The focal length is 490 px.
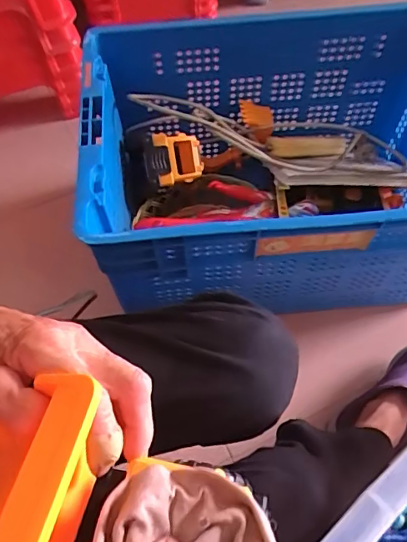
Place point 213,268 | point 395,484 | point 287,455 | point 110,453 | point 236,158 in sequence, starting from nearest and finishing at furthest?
point 110,453, point 395,484, point 287,455, point 213,268, point 236,158

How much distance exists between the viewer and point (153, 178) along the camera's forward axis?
0.78 m

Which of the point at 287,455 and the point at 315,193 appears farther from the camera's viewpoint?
the point at 315,193

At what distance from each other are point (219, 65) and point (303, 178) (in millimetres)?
229

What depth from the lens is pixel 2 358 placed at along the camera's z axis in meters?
0.25

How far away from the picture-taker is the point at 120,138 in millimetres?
798

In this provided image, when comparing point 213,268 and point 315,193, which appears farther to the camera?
point 315,193

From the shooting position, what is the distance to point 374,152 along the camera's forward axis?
85.0 centimetres

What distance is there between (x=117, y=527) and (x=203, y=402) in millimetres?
148

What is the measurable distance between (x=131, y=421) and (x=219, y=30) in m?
0.66

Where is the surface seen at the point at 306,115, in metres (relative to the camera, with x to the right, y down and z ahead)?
(0.192, -0.289, 0.917)

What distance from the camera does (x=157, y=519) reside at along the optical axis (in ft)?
0.71

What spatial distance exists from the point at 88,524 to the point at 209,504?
0.314 ft

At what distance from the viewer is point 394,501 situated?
0.32m

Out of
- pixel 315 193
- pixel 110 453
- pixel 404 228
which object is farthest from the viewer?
pixel 315 193

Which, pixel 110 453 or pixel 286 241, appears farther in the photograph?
pixel 286 241

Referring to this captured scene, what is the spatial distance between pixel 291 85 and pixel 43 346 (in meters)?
0.75

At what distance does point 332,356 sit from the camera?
2.659 ft

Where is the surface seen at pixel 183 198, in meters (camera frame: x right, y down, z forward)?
(-0.037, -0.136, 0.912)

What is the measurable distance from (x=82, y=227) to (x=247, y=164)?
17.21 inches

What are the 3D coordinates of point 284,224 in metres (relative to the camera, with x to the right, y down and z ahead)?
(0.095, -0.054, 0.575)

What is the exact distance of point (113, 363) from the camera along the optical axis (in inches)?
10.67

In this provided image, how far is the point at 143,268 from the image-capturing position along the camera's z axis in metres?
0.64
